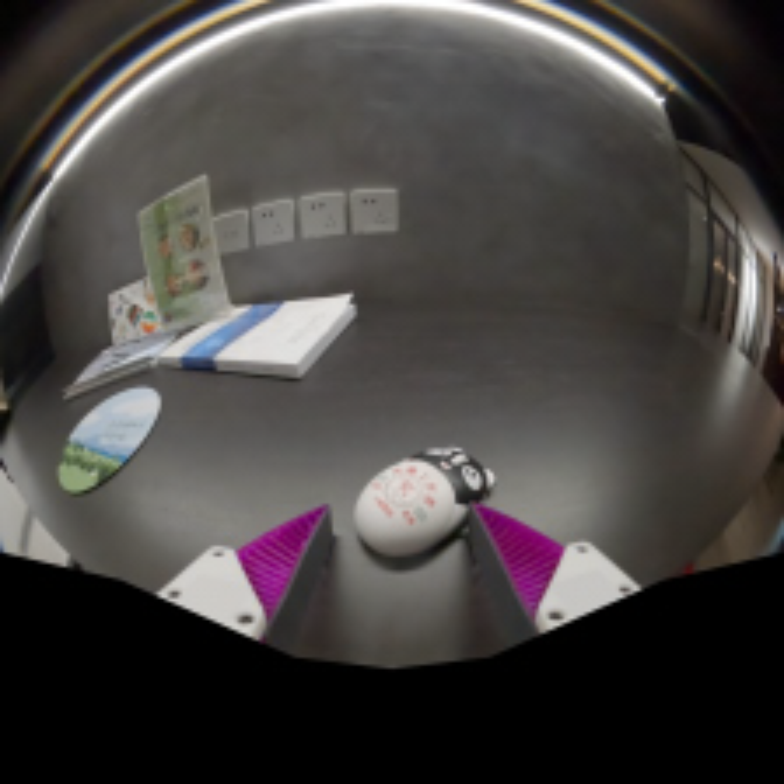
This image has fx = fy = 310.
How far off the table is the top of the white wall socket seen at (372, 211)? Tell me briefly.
Its top is 230 millimetres up.
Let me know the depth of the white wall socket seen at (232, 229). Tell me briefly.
The camera is 510 millimetres from the white wall socket seen at (232, 229).
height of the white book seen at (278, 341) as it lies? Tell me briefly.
It's 36 millimetres tall.
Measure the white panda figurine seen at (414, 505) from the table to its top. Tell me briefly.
It stands 46 millimetres high.
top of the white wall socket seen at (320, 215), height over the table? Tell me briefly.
Its top is 230 millimetres up.
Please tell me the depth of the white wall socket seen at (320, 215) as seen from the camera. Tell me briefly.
It's about 515 millimetres away.
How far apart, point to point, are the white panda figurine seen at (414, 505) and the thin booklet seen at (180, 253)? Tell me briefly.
approx 637 millimetres
